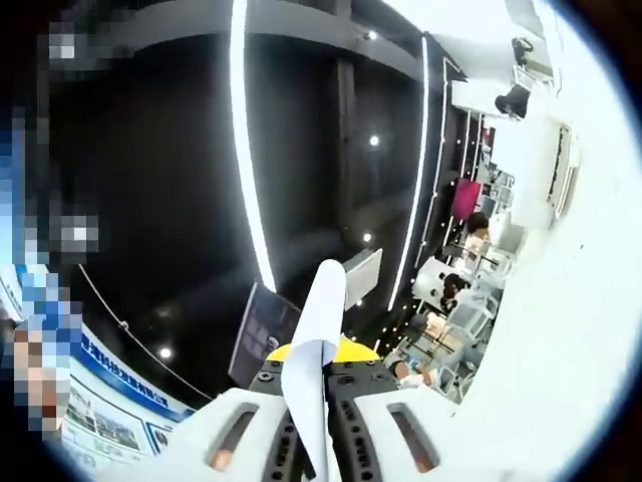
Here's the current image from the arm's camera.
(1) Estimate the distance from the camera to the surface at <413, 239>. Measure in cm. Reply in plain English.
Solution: Maybe 470 centimetres.
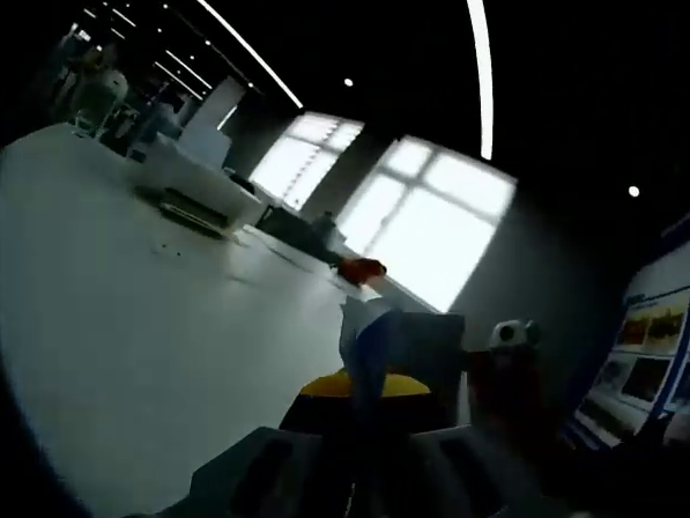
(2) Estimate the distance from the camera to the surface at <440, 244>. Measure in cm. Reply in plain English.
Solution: Maybe 246 centimetres.
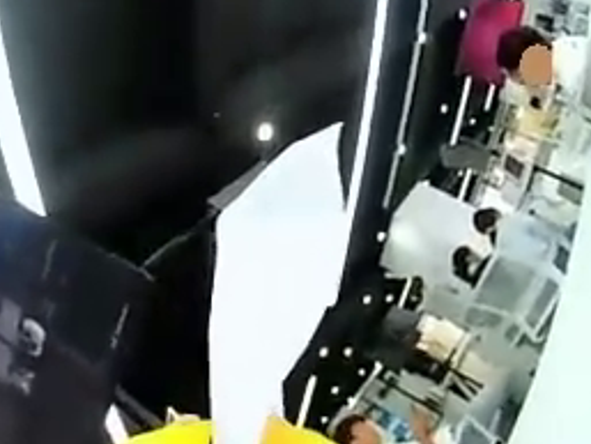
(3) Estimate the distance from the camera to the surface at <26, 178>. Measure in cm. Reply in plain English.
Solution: Maybe 175 centimetres.
